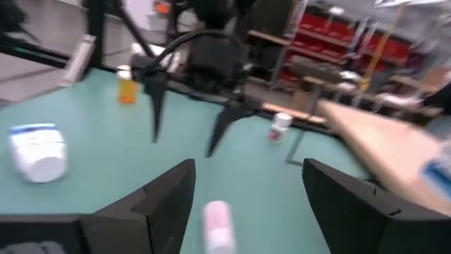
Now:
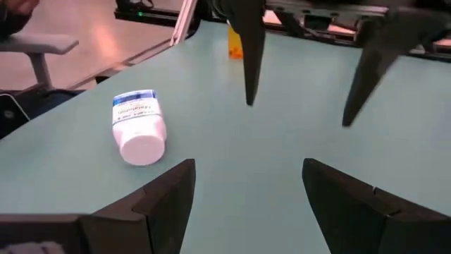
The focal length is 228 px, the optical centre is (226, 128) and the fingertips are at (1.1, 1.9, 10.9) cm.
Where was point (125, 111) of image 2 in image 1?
[27, 139]
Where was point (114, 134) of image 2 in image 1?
[13, 156]
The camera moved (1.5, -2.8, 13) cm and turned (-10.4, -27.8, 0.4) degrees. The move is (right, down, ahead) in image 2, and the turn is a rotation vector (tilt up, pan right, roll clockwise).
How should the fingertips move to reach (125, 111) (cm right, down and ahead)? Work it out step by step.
Same point in image 1: (27, 139)
Lens distortion: small
Corrected for the turn = (27, 139) rotated by (10.4, 27.8, -0.4) degrees = (171, 100)
Shift in x = 171 - 125 = 46 px
Pixels from centre = 171 - 226 = -55 px
Depth = (focal length × move right - pixels from centre × move ahead) / shift = (228 × 1.5 - (-55) × 13) / 46 = (342 - (-715)) / 46 = 1057 / 46 = 23.0 cm
Right of the camera = (x - centre x) × depth / focal length = (125 - 226) × 23.0 / 228 = -10.2 cm
Down from the camera = (y - centre y) × depth / focal length = (111 - 128) × 23.0 / 228 = -1.7 cm
From the fingertips = (right, down, depth) - fingertips = (-10.2, -1.7, 23.0) - (1.1, 1.9, 10.9) = (-11.3, -3.6, 12.1) cm
Would the fingertips close on that exact spot? no
